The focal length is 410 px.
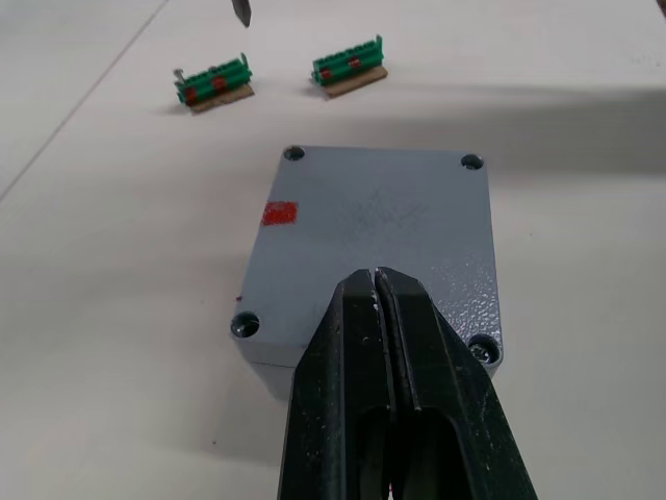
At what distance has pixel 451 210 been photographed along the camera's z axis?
124 mm

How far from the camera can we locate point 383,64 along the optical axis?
26.1 centimetres

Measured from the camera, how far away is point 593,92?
9.26 inches

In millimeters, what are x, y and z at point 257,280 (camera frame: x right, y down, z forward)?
(-22, 9, 114)

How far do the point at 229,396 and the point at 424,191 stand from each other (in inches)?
3.74

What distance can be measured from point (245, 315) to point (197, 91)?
0.601 feet

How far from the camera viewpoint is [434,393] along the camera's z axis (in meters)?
0.06

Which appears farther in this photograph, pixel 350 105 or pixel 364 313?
pixel 350 105

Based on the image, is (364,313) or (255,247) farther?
(255,247)

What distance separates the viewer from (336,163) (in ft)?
0.45

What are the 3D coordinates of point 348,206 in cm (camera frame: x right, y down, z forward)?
(0.4, -1.3, 12.8)

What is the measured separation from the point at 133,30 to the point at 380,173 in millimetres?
268

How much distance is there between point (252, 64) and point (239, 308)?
0.689 ft

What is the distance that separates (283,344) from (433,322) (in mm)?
45

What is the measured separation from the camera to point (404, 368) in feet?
0.20

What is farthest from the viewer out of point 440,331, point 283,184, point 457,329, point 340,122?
point 340,122

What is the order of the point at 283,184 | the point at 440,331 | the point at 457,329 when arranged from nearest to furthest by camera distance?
the point at 440,331 → the point at 457,329 → the point at 283,184

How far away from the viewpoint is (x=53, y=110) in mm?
242

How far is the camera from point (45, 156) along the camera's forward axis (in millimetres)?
223

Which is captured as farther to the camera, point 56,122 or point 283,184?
point 56,122

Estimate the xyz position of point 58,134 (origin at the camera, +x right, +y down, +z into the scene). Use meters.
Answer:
(-0.163, -0.067, 0.234)

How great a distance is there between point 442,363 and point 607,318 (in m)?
0.12

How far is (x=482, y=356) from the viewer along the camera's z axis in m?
0.10
